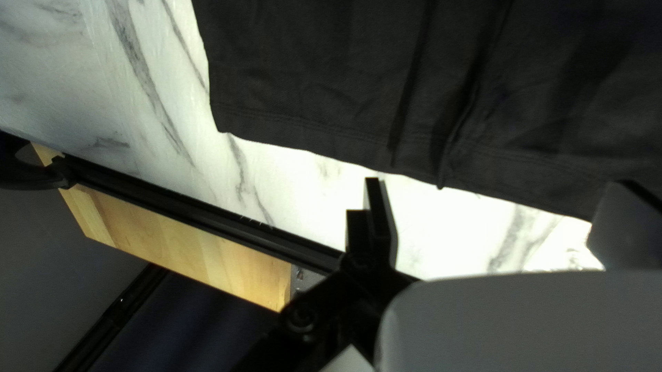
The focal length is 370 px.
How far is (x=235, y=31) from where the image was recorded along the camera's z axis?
19.8 cm

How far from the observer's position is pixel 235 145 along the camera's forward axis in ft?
0.859

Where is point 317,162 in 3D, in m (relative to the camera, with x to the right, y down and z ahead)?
(-0.010, -0.022, 0.246)

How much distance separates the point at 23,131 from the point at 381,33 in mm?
350

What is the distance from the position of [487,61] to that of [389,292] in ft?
0.413

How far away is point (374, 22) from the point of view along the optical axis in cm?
17.2

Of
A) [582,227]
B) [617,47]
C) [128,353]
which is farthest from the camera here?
[128,353]

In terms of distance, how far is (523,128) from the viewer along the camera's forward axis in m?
0.181

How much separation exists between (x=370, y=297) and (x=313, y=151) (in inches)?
6.06

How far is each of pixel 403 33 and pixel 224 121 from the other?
12.6 cm

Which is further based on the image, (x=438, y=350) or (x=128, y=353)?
(x=128, y=353)

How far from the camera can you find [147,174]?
0.322m

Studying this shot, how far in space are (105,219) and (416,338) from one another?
45.3cm

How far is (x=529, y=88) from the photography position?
168 mm

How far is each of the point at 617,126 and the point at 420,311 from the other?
0.508 feet

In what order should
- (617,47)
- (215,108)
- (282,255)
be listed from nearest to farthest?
(617,47) → (215,108) → (282,255)

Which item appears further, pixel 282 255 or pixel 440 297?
pixel 282 255

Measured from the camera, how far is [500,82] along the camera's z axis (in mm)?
170

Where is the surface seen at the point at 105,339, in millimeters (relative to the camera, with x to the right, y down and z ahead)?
(-371, 236, 606)

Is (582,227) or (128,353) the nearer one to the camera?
(582,227)

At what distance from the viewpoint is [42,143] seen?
1.140 feet

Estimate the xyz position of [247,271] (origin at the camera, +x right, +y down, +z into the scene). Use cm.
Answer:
(-8.9, 8.0, 39.1)

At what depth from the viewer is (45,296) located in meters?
0.493
